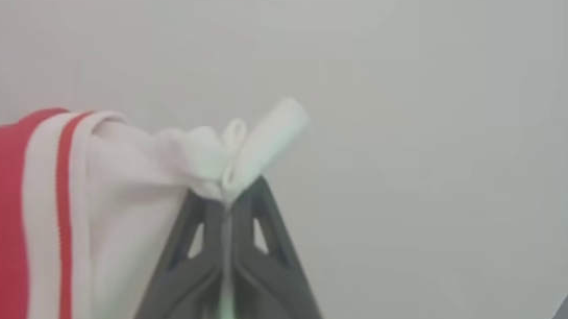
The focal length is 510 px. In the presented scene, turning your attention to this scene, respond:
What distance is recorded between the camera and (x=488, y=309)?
41.7cm

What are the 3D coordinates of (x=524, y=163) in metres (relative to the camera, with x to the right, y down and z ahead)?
(0.166, 0.001, 0.386)

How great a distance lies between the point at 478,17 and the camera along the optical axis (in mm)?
386

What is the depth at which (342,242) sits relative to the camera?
38.2 centimetres

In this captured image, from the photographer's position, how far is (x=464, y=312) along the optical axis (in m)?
0.414

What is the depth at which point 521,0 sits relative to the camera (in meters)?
0.391

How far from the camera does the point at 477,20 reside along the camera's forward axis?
1.263 feet

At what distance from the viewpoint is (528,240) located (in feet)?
1.322

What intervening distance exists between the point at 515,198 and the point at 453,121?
0.243 feet

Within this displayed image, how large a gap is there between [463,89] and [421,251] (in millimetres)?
117

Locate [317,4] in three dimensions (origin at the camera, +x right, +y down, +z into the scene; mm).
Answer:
(24, -110, 364)

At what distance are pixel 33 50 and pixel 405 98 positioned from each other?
0.269 metres

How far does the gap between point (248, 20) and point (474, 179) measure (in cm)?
19.3

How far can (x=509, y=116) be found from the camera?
377 mm

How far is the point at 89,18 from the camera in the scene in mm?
356

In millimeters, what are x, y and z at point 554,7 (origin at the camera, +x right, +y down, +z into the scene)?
(198, -112, 395)

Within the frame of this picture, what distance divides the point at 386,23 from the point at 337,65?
0.046 m
